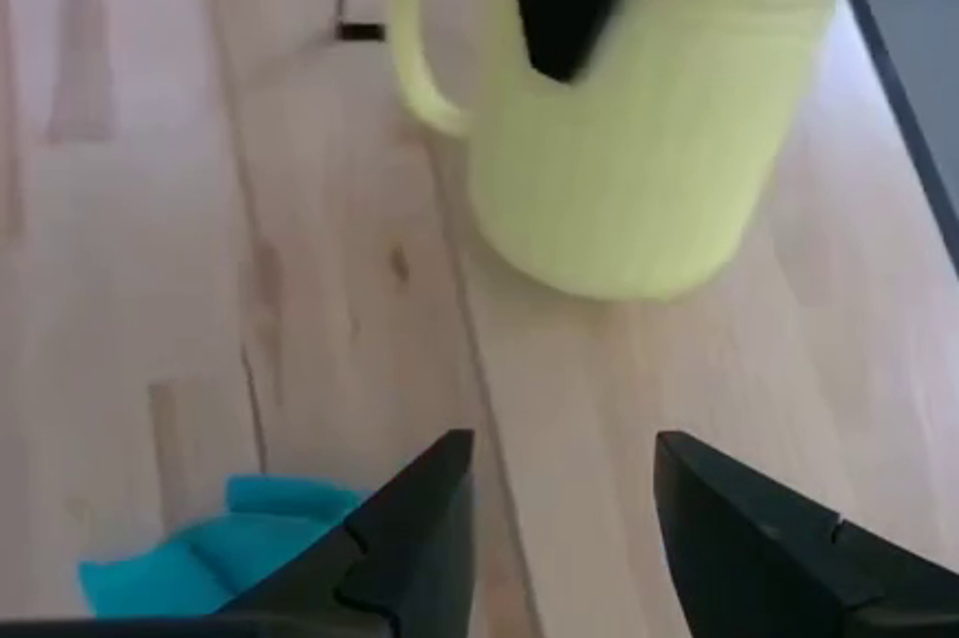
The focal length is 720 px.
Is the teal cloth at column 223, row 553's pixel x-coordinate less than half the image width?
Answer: yes
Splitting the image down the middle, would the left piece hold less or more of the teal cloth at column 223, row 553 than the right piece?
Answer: more
